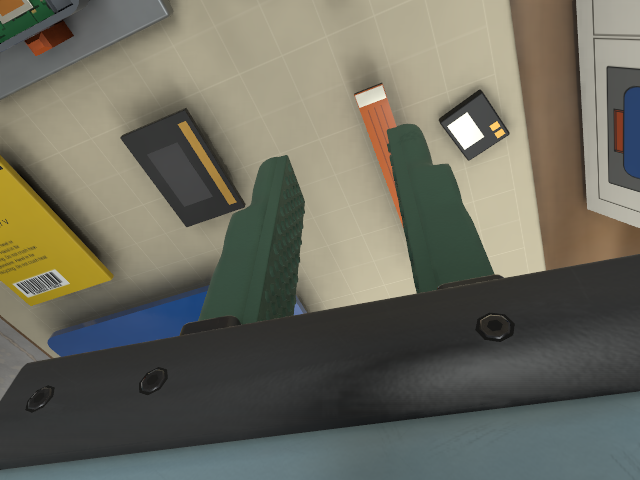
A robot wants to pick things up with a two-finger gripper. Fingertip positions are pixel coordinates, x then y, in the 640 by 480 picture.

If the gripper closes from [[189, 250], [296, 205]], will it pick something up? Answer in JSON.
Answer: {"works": false, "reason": "misses"}

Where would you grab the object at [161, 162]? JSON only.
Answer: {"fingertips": [[141, 182], [243, 143]]}

